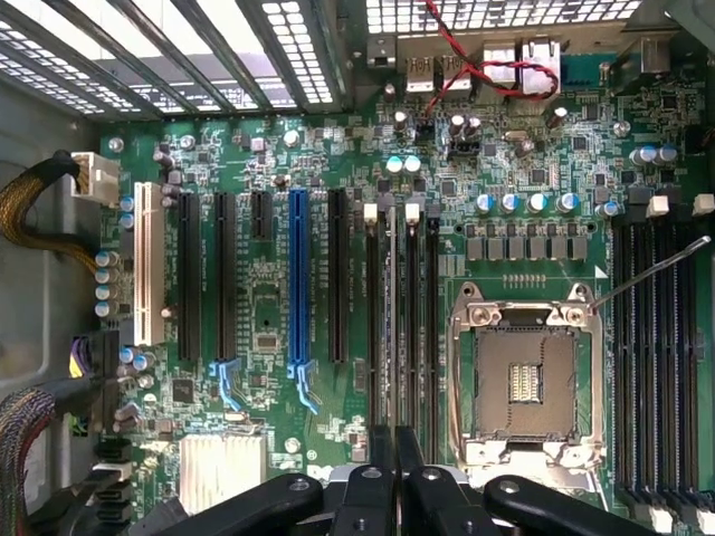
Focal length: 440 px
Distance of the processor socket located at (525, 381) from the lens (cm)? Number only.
22.5
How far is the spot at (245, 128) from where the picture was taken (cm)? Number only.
24.1
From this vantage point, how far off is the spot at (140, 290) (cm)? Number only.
22.9
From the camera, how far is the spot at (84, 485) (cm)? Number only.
22.3
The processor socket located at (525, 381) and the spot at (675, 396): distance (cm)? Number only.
7.3
